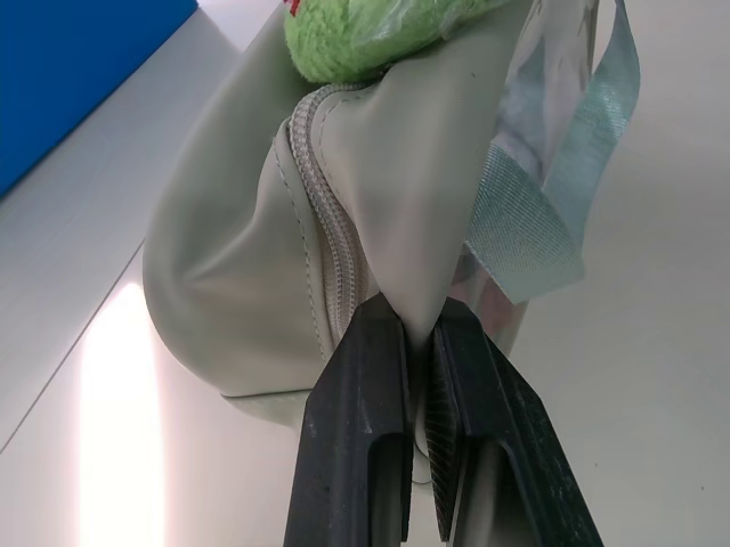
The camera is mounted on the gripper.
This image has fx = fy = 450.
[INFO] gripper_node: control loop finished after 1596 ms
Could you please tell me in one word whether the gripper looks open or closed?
Closed

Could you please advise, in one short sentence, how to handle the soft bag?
Hold the soft material firmly but gently, and avoid snagging the zipper.

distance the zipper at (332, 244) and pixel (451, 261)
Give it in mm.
It comes to 30 mm.

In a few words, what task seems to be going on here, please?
Gripping or lifting a bag

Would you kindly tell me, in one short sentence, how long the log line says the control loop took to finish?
The control loop finished after 1596 ms.

